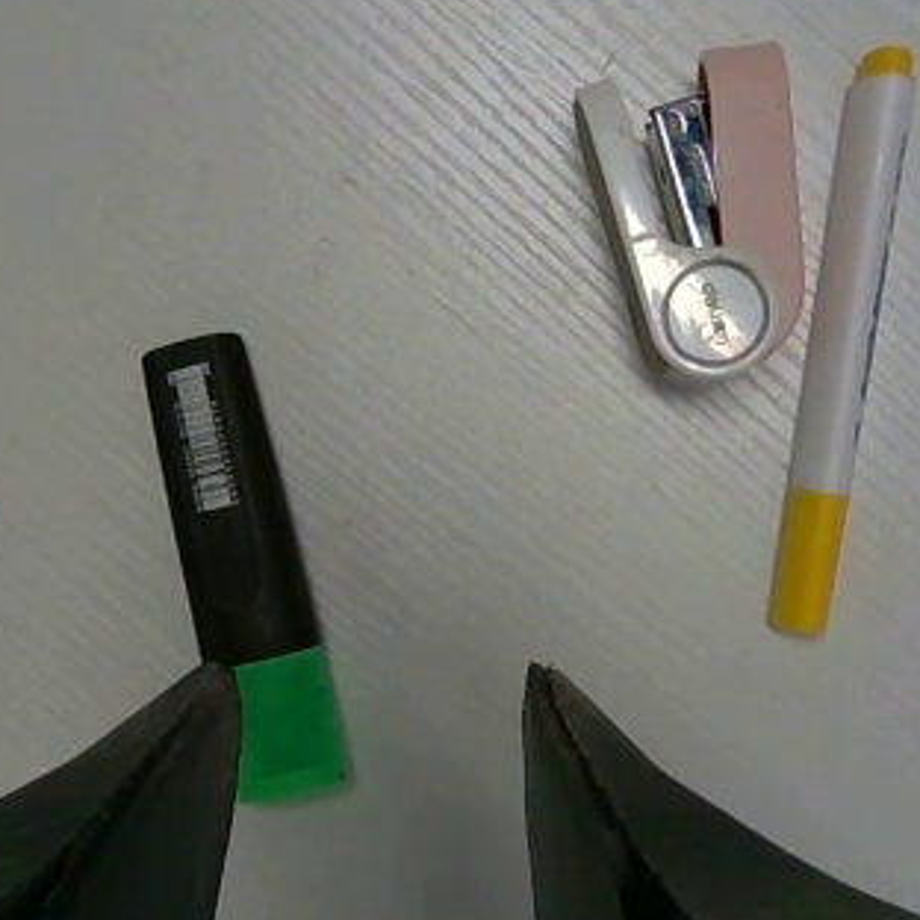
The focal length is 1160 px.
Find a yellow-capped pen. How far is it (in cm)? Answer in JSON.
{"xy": [877, 119], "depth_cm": 23.9}
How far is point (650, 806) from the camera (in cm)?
9.9
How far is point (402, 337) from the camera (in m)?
0.260
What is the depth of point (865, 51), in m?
0.243
